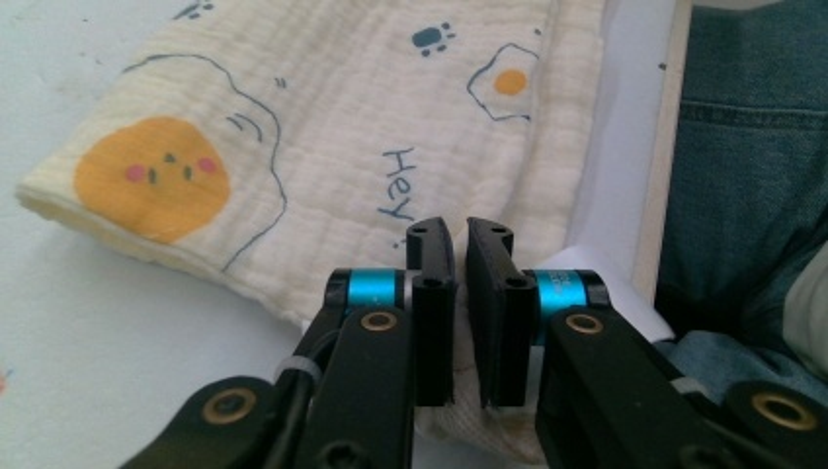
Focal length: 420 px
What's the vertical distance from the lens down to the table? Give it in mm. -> 106
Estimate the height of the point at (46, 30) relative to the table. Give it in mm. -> 0
